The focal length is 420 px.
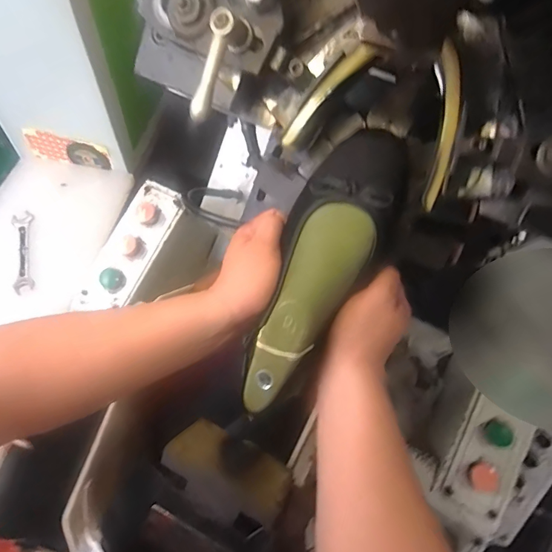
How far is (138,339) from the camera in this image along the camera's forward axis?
361 mm

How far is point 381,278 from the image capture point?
0.365 meters

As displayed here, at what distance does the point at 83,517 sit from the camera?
569mm

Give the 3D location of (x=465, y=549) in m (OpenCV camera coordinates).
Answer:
(0.251, 0.363, 0.560)

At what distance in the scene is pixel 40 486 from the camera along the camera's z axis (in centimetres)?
58.9

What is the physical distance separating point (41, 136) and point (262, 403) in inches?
30.40

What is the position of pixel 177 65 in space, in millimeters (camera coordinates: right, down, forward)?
(-86, -184, 370)

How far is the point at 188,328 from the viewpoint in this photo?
37.2 cm

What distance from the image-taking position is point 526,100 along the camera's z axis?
0.326m

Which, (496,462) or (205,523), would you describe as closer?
(205,523)

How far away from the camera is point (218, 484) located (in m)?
0.379

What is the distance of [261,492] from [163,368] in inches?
5.50

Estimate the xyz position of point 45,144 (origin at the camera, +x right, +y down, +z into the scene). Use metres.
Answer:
(-0.466, -0.265, 0.853)

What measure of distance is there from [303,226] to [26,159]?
773mm

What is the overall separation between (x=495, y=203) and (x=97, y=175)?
0.782 m

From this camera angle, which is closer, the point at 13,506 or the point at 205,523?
the point at 205,523

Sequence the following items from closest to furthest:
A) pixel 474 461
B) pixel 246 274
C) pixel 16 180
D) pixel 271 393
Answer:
pixel 271 393
pixel 246 274
pixel 474 461
pixel 16 180

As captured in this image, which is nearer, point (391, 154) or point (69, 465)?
point (391, 154)

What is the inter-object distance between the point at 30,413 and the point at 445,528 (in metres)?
0.526

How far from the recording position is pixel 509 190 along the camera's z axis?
34.5 cm

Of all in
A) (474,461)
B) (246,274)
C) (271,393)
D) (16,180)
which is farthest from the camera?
(16,180)

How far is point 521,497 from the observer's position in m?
0.797

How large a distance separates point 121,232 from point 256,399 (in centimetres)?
45.6
